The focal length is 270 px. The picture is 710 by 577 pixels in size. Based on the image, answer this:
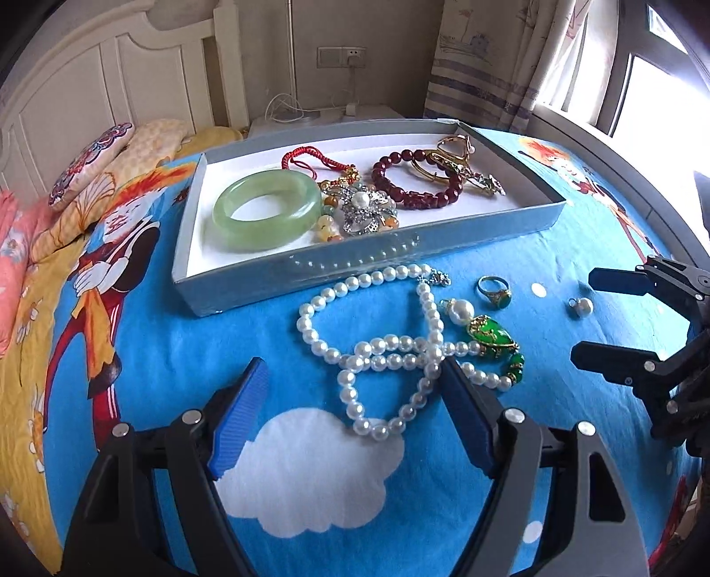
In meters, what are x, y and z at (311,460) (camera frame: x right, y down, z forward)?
(-0.018, 0.070, 0.098)

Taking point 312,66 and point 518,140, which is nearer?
point 518,140

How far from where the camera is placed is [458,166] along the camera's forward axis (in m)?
0.204

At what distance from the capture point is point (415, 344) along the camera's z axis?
0.424 feet

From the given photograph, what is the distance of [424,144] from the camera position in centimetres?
27.4

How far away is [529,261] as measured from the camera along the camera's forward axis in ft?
0.560

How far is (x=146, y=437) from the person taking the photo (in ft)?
0.198

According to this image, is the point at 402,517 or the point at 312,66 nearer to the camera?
the point at 402,517

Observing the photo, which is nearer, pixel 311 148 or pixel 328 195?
pixel 328 195

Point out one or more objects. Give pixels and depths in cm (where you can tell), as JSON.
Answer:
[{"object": "curtained window", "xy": [621, 89]}, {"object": "grey box", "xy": [355, 262], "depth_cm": 14.4}, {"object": "gold ring", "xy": [493, 289]}, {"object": "green pendant", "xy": [493, 337], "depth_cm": 12.5}, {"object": "white pearl necklace", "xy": [320, 306]}]

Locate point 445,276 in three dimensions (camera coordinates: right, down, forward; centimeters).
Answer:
(5.4, -0.9, 15.7)

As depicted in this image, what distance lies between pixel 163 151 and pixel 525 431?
882 millimetres

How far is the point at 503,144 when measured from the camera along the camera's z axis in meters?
0.320

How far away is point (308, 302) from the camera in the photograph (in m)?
0.144

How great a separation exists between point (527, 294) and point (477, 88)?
0.764 metres

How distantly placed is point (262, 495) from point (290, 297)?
10.2 cm

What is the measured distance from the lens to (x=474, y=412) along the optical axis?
0.075 meters

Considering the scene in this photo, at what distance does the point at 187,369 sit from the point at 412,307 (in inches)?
4.88
